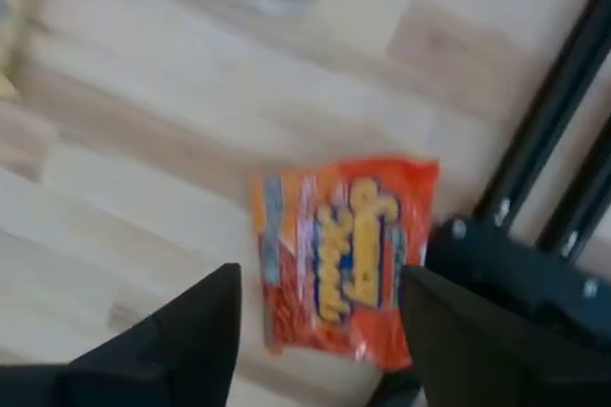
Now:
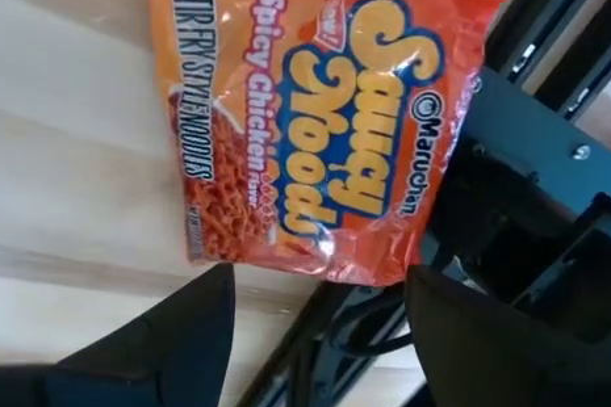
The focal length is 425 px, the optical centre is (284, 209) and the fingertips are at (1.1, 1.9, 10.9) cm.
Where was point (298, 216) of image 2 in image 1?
[327, 307]
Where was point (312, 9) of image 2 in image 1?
[330, 184]
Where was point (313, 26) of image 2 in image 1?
[330, 193]
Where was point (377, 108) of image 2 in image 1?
[366, 236]
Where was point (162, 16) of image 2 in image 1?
[256, 194]
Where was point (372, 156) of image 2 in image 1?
[367, 266]
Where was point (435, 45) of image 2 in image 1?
[395, 200]
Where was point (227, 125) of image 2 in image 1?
[286, 249]
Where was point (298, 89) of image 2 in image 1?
[322, 227]
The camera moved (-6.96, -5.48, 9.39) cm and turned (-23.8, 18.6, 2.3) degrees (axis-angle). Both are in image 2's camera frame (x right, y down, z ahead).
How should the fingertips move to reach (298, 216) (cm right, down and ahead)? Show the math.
In image 1: (327, 307)
Lens distortion: small
With the camera's turn undone = (327, 307) rotated by (23.8, -18.6, -2.3) degrees = (186, 127)
Shift in x = 186 - 298 = -112 px
Pixels from centre = 186 - 284 = -98 px
Depth = (focal length * move right - pixels from centre * move ahead) / shift = (425 * (-6.96) - (-98) * 9.39) / (-112) = (-2958 - (-920.22)) / (-112) = -2037.78 / (-112) = 18.2 cm
Right of the camera = (x - centre x) * depth / focal length = (298 - 284) * 18.2 / 425 = 0.6 cm
Down from the camera = (y - centre y) * depth / focal length = (216 - 209) * 18.2 / 425 = 0.3 cm
Offset = (right, down, depth) - fingertips = (0.6, 0.3, 18.2) - (1.1, 1.9, 10.9) = (-0.5, -1.6, 7.3) cm
Would closing now pinch that exact spot? no
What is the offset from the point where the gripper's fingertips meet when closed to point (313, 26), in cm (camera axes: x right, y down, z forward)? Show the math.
In image 1: (330, 193)
Lens distortion: small
With the camera's turn undone = (330, 193) rotated by (23.8, -18.6, -2.3) degrees = (181, -1)
Shift in x = 181 - 313 = -132 px
Pixels from centre = 181 - 284 = -103 px
Depth = (focal length * move right - pixels from centre * move ahead) / shift = (425 * (-6.96) - (-103) * 9.39) / (-132) = (-2958 - (-967.17)) / (-132) = -1990.83 / (-132) = 15.1 cm
Right of the camera = (x - centre x) * depth / focal length = (313 - 284) * 15.1 / 425 = 1.0 cm
Down from the camera = (y - centre y) * depth / focal length = (26 - 209) * 15.1 / 425 = -6.5 cm
Offset = (right, down, depth) - fingertips = (1.0, -6.5, 15.1) - (1.1, 1.9, 10.9) = (-0.1, -8.4, 4.2) cm
Would closing now pinch that exact spot? no
